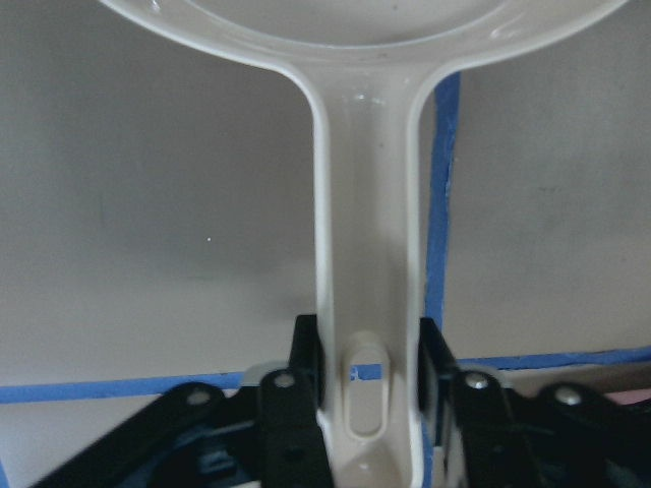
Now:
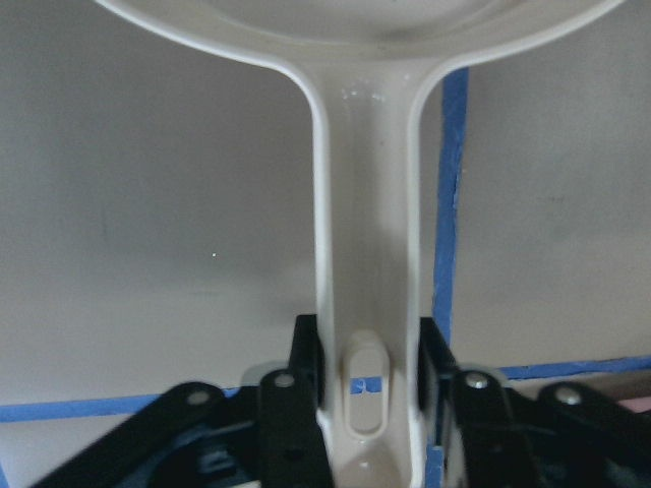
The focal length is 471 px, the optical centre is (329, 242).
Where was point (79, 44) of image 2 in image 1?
[78, 29]
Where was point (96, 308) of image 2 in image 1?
[91, 291]
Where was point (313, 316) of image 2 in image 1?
on the gripper
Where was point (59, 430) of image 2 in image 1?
[53, 413]
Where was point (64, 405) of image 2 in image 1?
[58, 388]
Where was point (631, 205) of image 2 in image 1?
[622, 197]
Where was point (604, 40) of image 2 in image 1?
[596, 32]
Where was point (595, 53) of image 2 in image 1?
[587, 45]
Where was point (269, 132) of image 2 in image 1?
[263, 119]
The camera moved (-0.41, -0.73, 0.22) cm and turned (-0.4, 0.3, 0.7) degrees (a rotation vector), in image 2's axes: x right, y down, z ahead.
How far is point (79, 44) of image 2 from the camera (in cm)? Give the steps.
In image 1: (78, 29)
Lens distortion: small
Without the rotation = (78, 29) rotated by (0.4, -0.3, -0.7) degrees = (71, 28)
Shift in y = 28 - 44 = -16 px
Pixels from centre = 28 - 242 = -214 px
Depth = (focal length * move down - pixels from centre * move ahead) / shift = (471 * (-0.73) - (-214) * 0.22) / (-16) = (-343.83 - (-47.08)) / (-16) = -296.75 / (-16) = 18.5 cm
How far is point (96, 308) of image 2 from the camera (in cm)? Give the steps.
In image 1: (91, 291)
Lens distortion: small
Without the rotation = (91, 291) rotated by (0.4, -0.3, -0.7) degrees = (89, 291)
Shift in y = 291 - 308 = -17 px
Pixels from centre = 291 - 242 = 49 px
Depth = (focal length * move down - pixels from centre * move ahead) / shift = (471 * (-0.73) - 49 * 0.22) / (-17) = (-343.83 - 10.78) / (-17) = -354.61 / (-17) = 20.9 cm
